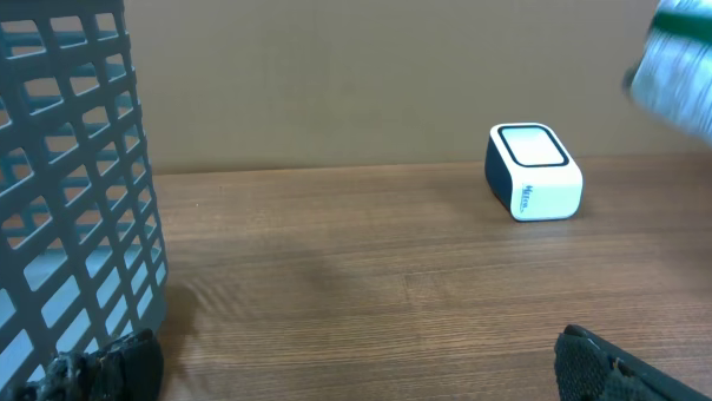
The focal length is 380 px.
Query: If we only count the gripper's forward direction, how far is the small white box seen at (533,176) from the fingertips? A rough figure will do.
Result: I'd say 35 cm.
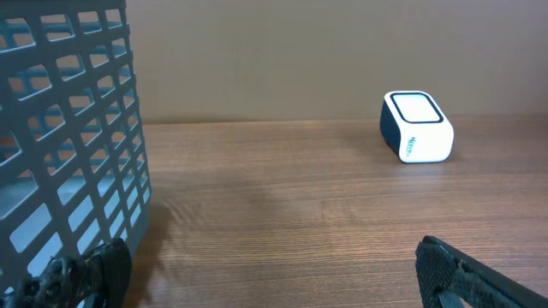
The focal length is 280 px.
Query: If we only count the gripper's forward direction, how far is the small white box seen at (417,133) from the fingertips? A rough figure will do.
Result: I'd say 34 cm.
